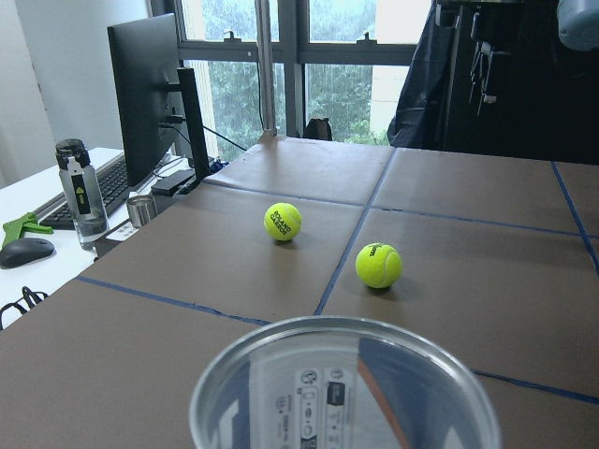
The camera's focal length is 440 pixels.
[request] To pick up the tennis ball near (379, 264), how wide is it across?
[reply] 7.2 cm
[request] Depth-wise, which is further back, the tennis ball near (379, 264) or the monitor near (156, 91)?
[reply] The monitor
